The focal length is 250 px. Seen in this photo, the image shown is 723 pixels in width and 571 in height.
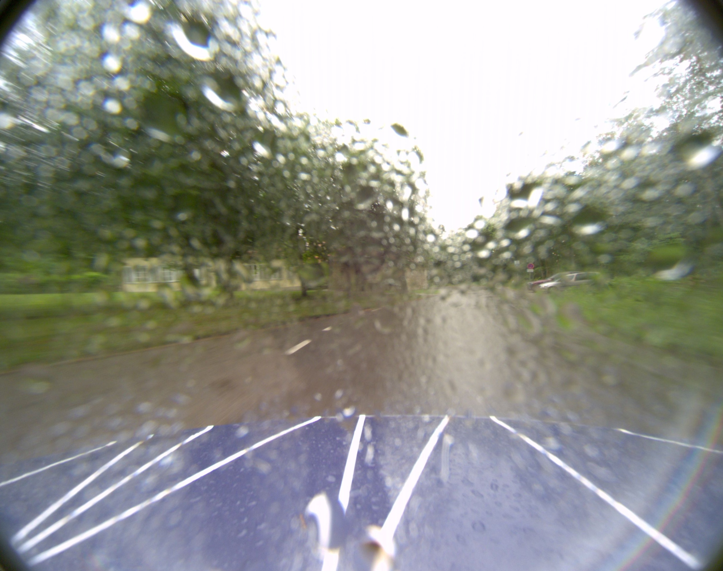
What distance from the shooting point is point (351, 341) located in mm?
7594

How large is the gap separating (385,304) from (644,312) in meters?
12.5

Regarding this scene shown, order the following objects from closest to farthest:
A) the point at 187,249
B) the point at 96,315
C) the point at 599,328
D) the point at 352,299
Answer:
the point at 599,328, the point at 96,315, the point at 187,249, the point at 352,299

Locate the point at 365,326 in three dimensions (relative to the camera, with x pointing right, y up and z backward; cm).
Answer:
(9, -157, -1060)

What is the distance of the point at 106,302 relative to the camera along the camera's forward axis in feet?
50.7

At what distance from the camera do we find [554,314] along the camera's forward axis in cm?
1206

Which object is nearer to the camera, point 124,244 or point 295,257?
point 124,244

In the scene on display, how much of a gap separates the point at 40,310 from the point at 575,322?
23759 mm

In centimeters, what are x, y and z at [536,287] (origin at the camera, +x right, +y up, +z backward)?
(1621, 7, -2371)

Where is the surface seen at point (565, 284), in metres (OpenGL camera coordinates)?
(16.17, 0.32, -20.25)

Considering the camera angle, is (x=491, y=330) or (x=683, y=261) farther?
(x=683, y=261)

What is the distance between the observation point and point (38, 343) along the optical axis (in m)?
6.29

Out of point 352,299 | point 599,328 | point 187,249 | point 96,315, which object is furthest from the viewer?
point 352,299

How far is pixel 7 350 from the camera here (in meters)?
5.87

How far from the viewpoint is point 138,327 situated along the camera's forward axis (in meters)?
7.88

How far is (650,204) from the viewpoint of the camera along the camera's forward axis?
25.2 m

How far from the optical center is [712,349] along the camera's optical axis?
16.3ft

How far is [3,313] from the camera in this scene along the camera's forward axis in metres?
11.0

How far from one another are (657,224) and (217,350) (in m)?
35.9

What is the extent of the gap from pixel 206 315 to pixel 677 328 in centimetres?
1442

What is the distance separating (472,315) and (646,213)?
2641 centimetres

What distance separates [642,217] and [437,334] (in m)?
33.3
